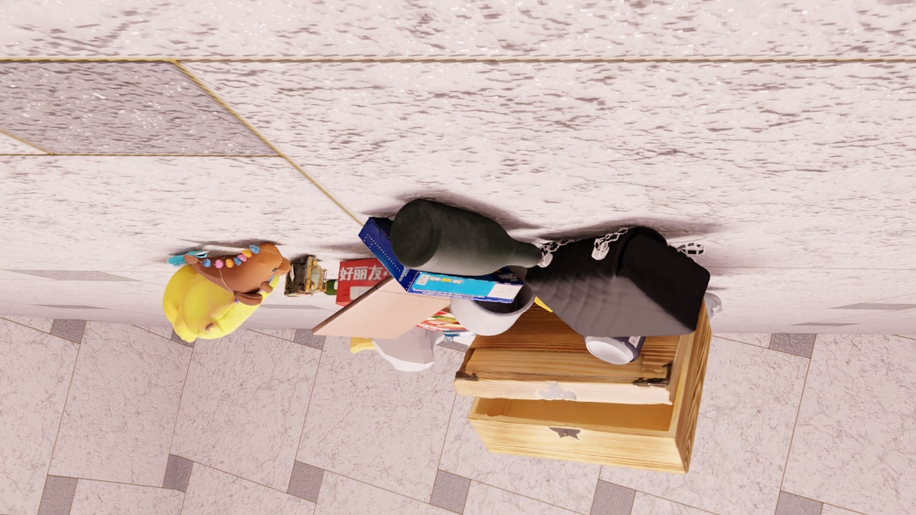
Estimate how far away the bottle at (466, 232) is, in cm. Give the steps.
Edge pixels: (391, 223), (541, 261)
Physical span ≈ 13.3 cm
Span in pixels = √((541 − 391)² + (261 − 223)²) = 155 px
Focal length ≈ 740 px
Distance = focal length × physical span / span in pixels = 740 × 13.3 / 155 = 63.5 cm
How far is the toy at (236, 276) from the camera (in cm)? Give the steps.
Edge pixels: (197, 273), (288, 260)
Physical span ≈ 10.2 cm
Span in pixels = √((288 − 197)² + (273 − 260)²) = 92 px
Distance = focal length × physical span / span in pixels = 740 × 10.2 / 92 = 82.0 cm
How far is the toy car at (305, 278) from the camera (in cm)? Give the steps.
Edge pixels: (285, 278), (326, 278)
Physical span ≈ 5.3 cm
Span in pixels = 326 − 285 = 41 px
Distance = focal length × physical span / span in pixels = 740 × 5.3 / 41 = 95.7 cm
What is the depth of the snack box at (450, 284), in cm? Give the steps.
Edge pixels: (358, 234), (514, 299)
Physical span ≈ 15.5 cm
Span in pixels = √((514 − 358)² + (299 − 234)²) = 169 px
Distance = focal length × physical span / span in pixels = 740 × 15.5 / 169 = 67.9 cm
